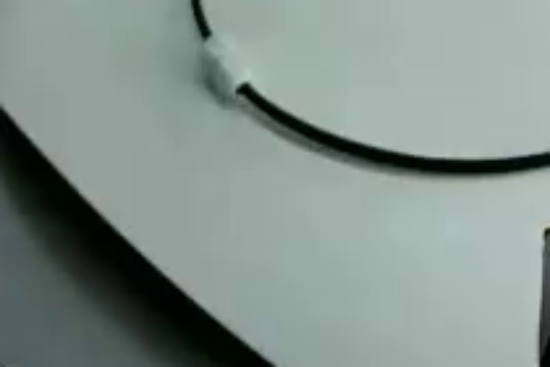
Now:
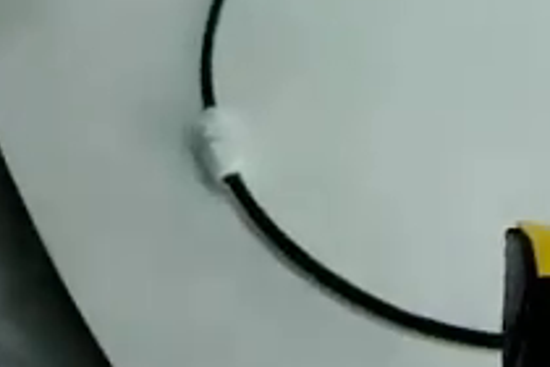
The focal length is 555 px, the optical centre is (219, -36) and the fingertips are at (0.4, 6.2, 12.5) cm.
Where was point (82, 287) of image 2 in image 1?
[119, 210]
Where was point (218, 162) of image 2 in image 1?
[230, 77]
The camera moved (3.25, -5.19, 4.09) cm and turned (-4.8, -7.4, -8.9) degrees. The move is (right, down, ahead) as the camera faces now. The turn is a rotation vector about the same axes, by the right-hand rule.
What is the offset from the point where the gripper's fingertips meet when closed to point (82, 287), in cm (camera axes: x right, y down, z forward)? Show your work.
Same point in image 1: (119, 210)
Lens distortion: too large to triangulate
Depth by eye ≈ 21.1 cm
Right of the camera ≈ -6.1 cm
Down from the camera ≈ 14.3 cm
Offset = (right, down, depth) - fingertips = (-6.1, 14.3, 21.1) - (0.4, 6.2, 12.5) = (-6.5, 8.1, 8.6) cm
Between the fingers? no
